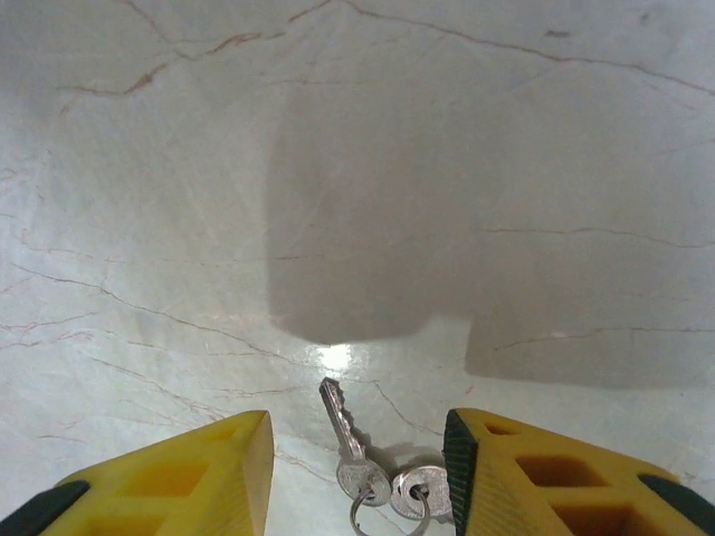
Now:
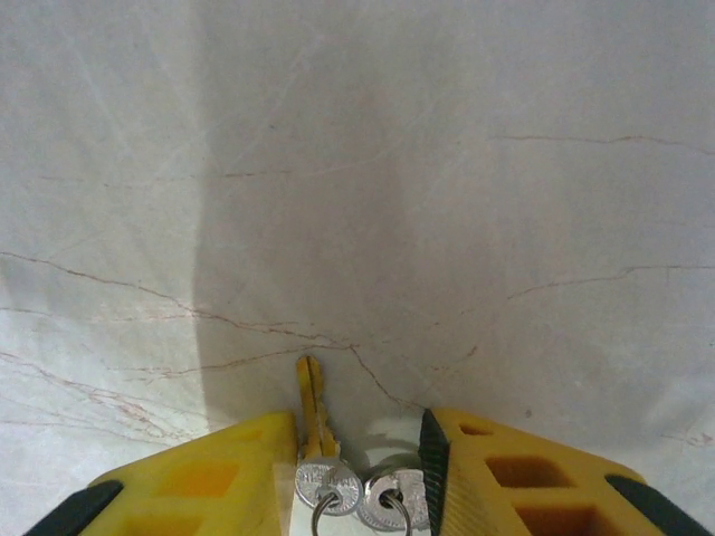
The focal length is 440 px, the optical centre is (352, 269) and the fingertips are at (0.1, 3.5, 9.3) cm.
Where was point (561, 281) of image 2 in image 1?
[539, 338]
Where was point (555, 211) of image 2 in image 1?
[528, 284]
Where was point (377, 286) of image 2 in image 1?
[391, 337]
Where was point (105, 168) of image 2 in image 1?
[202, 253]
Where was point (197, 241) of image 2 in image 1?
[261, 303]
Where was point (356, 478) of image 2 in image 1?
[386, 476]
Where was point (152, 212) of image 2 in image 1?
[231, 282]
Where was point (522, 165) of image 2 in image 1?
[497, 250]
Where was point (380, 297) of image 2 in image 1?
[394, 346]
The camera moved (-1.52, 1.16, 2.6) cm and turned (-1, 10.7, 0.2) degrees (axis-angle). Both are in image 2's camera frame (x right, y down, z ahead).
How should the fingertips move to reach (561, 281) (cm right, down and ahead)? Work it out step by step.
Same point in image 1: (539, 338)
Lens distortion: small
With the camera's turn undone = (539, 338) rotated by (1, -10.7, -0.2) degrees = (448, 326)
Disparity in x = 448 − 561 = -113 px
Pixels from centre = 448 − 352 = 96 px
Depth = (focal length × move right − pixels from centre × move ahead) / disparity = (440 × (-1.52) − 96 × 2.6) / (-113) = (-668.8 − 249.6) / (-113) = -918.4 / (-113) = 8.1 cm
Right of the camera = (x − centre x) × depth / focal length = (561 − 352) × 8.1 / 440 = 3.8 cm
Down from the camera = (y − centre y) × depth / focal length = (281 − 269) × 8.1 / 440 = 0.2 cm
From the fingertips = (right, down, depth) − fingertips = (3.8, 0.2, 8.1) − (0.1, 3.5, 9.3) = (3.7, -3.3, -1.2) cm
If I closed now, would that point be between the fingertips? no
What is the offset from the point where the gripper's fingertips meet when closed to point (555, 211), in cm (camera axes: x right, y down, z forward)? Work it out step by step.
Same point in image 1: (528, 284)
Lens distortion: small
With the camera's turn undone = (528, 284) rotated by (1, -10.7, -0.2) degrees = (438, 275)
Disparity in x = 438 − 555 = -117 px
Pixels from centre = 438 − 352 = 86 px
Depth = (focal length × move right − pixels from centre × move ahead) / disparity = (440 × (-1.52) − 86 × 2.6) / (-117) = (-668.8 − 223.6) / (-117) = -892.4 / (-117) = 7.6 cm
Right of the camera = (x − centre x) × depth / focal length = (555 − 352) × 7.6 / 440 = 3.5 cm
Down from the camera = (y − centre y) × depth / focal length = (211 − 269) × 7.6 / 440 = -1.0 cm
From the fingertips = (right, down, depth) − fingertips = (3.5, -1.0, 7.6) − (0.1, 3.5, 9.3) = (3.4, -4.5, -1.7) cm
If I closed now, would that point be between the fingertips? no
